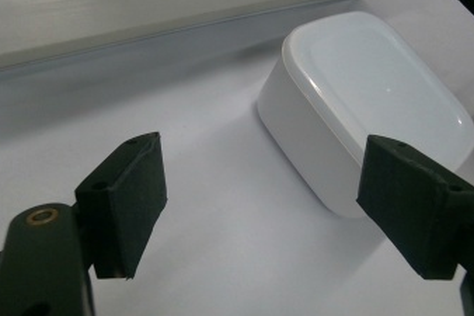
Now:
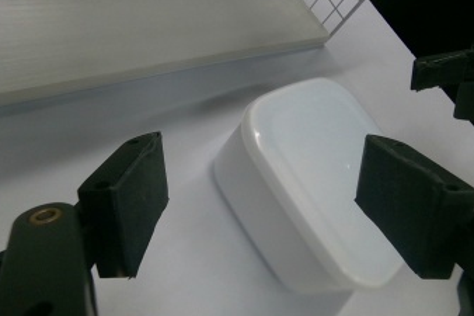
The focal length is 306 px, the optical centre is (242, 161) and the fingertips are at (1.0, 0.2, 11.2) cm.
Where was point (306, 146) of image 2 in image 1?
[346, 70]
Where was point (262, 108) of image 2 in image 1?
[302, 36]
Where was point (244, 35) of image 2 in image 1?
out of view
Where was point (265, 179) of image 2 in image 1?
[308, 99]
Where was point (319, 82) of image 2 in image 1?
[356, 14]
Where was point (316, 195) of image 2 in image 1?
[359, 112]
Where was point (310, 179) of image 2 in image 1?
[352, 98]
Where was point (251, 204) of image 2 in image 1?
[295, 132]
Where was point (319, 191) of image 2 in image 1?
[361, 109]
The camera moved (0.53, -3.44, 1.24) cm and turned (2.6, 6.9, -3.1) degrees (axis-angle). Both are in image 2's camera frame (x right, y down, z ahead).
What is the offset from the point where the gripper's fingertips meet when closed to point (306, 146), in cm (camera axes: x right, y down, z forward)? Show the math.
In image 1: (346, 70)
Lens distortion: small
Corrected for the turn = (346, 70) rotated by (-2.6, -6.9, 3.1) degrees = (310, 92)
Shift in y = 92 - 146 = -54 px
Pixels from centre = 92 - 161 = -69 px
Depth = (focal length × move down - pixels from centre × move ahead) / shift = (306 × (-3.44) - (-69) × 1.24) / (-54) = (-1052.64 - (-85.56)) / (-54) = -967.08 / (-54) = 17.9 cm
Right of the camera = (x - centre x) × depth / focal length = (306 - 242) × 17.9 / 306 = 3.7 cm
Down from the camera = (y - centre y) × depth / focal length = (146 - 161) × 17.9 / 306 = -0.9 cm
Offset = (right, down, depth) - fingertips = (3.7, -0.9, 17.9) - (1.0, 0.2, 11.2) = (2.7, -1.1, 6.7) cm
Between the fingers? no
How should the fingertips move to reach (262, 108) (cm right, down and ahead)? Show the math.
In image 1: (302, 36)
Lens distortion: small
Corrected for the turn = (302, 36) rotated by (-2.6, -6.9, 3.1) degrees = (270, 56)
Shift in y = 56 - 108 = -52 px
Pixels from centre = 56 - 161 = -105 px
Depth = (focal length × move down - pixels from centre × move ahead) / shift = (306 × (-3.44) - (-105) × 1.24) / (-52) = (-1052.64 - (-130.2)) / (-52) = -922.44 / (-52) = 17.7 cm
Right of the camera = (x - centre x) × depth / focal length = (262 - 242) × 17.7 / 306 = 1.2 cm
Down from the camera = (y - centre y) × depth / focal length = (108 - 161) × 17.7 / 306 = -3.1 cm
Offset = (right, down, depth) - fingertips = (1.2, -3.1, 17.7) - (1.0, 0.2, 11.2) = (0.2, -3.3, 6.5) cm
Between the fingers? no
